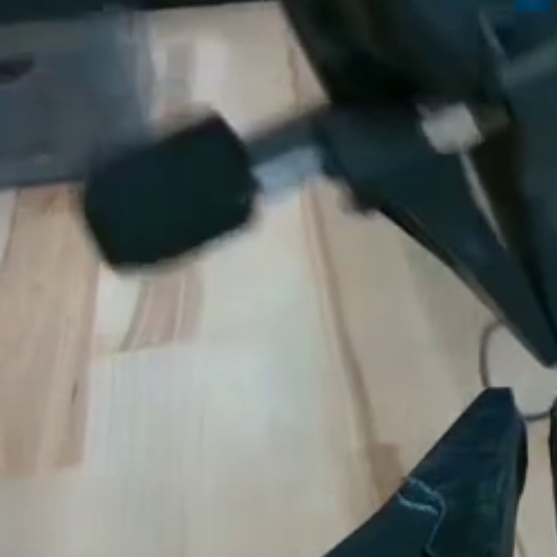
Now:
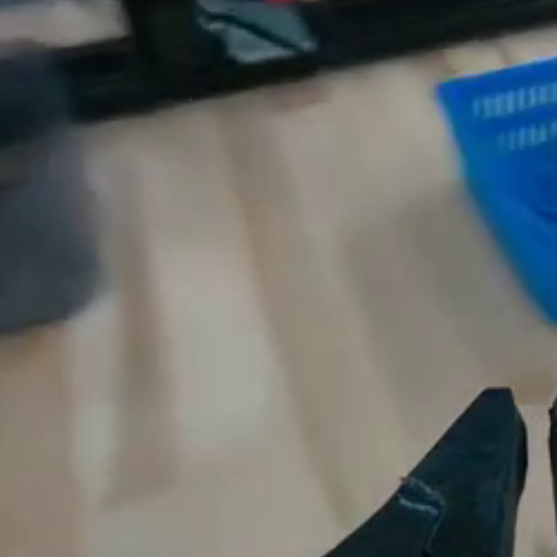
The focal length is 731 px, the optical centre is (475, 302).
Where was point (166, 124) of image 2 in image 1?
[225, 17]
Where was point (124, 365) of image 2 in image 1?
hidden
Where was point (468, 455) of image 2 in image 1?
on the gripper
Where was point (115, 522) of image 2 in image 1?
[127, 368]
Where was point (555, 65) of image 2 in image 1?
out of view
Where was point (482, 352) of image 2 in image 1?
hidden
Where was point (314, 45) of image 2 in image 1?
out of view
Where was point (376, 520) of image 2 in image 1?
on the gripper
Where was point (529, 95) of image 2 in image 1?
out of view
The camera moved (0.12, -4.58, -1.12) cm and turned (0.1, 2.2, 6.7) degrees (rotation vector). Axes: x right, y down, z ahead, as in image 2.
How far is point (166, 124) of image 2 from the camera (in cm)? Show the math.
Same point in image 1: (225, 17)
Lens distortion: small
Corrected for the turn = (225, 17) rotated by (-0.1, -2.2, -6.7) degrees = (161, 47)
Disparity in y = 47 - 124 = -77 px
Pixels from centre = 47 - 302 = -255 px
Depth = (focal length * move down - pixels from centre * move ahead) / disparity = (731 * (-4.58) - (-255) * (-1.12)) / (-77) = (-3347.98 - 285.6) / (-77) = -3633.58 / (-77) = 47.2 cm
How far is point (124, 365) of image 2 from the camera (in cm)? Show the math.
Same point in image 1: hidden, so can't triangulate
Depth by eye: about 34.4 cm
